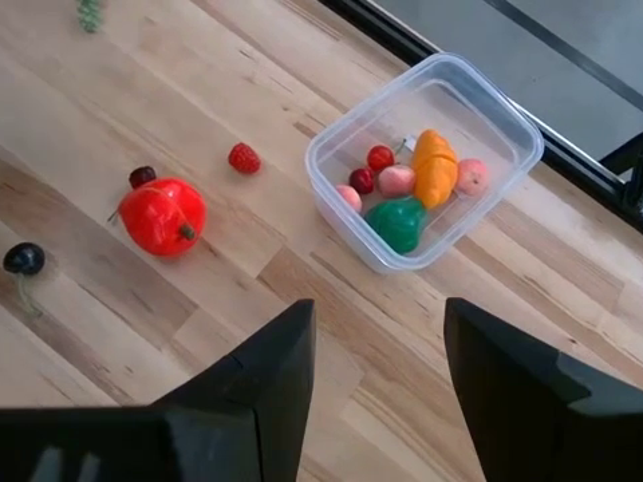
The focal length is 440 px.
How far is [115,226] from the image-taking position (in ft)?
1.186

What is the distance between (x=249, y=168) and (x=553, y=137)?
0.994 feet

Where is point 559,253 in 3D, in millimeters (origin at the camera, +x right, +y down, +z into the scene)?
(227, 12, 401)

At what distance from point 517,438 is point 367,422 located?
0.288 metres

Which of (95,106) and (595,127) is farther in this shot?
(595,127)

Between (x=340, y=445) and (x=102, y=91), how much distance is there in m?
0.365

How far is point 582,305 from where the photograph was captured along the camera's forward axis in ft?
1.269

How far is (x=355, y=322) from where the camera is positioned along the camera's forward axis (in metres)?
0.359

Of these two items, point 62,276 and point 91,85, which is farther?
point 91,85

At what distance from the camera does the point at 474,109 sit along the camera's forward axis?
368 millimetres

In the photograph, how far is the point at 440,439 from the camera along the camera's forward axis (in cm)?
33.7

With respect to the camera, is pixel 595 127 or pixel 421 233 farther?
pixel 595 127

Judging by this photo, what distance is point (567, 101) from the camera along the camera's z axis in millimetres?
1584

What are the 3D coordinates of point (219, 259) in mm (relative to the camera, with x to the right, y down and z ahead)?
(-84, 15, 363)

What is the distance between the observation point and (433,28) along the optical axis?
1612 millimetres

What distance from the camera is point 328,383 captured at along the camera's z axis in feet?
1.119
